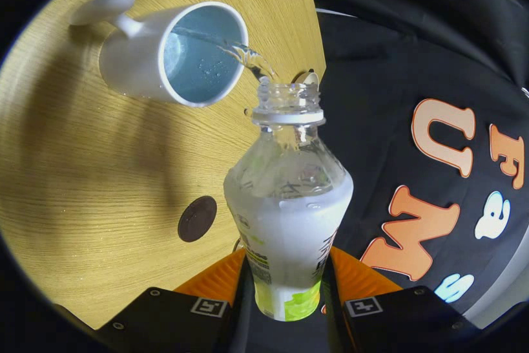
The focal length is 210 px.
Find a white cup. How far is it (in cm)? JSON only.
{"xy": [174, 54], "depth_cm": 15.2}
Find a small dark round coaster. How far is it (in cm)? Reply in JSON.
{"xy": [196, 218], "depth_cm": 35.2}
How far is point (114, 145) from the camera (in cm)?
15.0
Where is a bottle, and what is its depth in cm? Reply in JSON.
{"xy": [286, 209], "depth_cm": 7.5}
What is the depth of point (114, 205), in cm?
16.5
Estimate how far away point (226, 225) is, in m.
0.503
